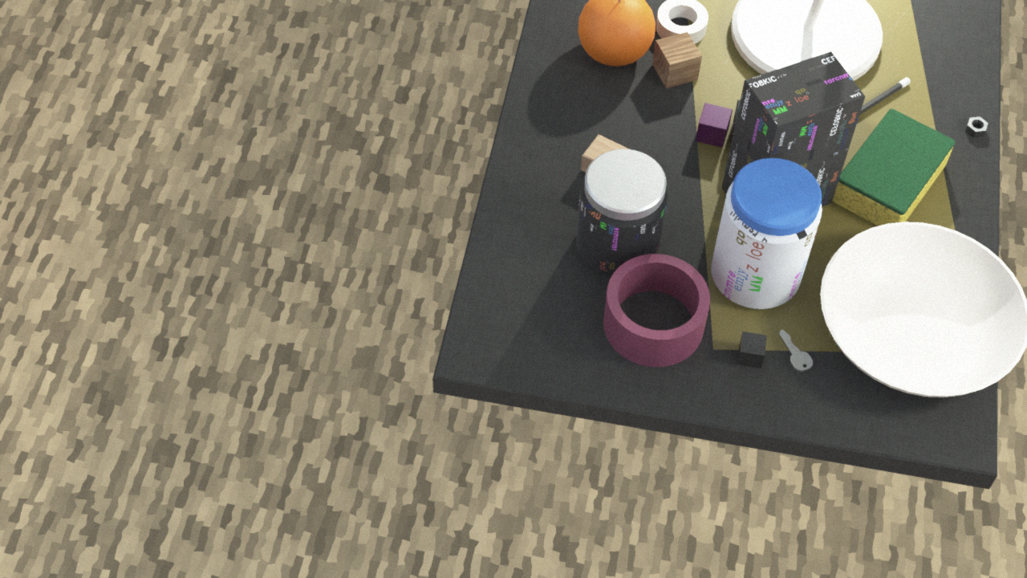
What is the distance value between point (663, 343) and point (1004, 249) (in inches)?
51.13

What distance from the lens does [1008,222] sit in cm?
250.3

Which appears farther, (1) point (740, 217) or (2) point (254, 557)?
(2) point (254, 557)

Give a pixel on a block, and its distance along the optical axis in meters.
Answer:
[752,349], 1.387 meters

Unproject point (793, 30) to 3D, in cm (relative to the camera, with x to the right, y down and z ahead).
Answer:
(30.4, -28.1, 162.3)

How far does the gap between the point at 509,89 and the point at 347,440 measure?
831mm

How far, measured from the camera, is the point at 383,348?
2.35 metres

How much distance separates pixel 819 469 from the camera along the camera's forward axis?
2.24 metres

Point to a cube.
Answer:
(676, 59)

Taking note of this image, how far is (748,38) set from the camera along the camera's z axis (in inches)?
63.58

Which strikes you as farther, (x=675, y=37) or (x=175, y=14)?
(x=175, y=14)

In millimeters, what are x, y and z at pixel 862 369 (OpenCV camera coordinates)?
(317, 73, 1355)

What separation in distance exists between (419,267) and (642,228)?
1074 millimetres

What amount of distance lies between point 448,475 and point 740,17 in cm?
89.2

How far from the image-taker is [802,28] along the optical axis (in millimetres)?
1624

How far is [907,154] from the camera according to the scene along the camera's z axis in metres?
1.50

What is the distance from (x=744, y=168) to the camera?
136.7cm

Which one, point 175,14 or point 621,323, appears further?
point 175,14

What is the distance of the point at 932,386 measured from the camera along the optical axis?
54.26 inches
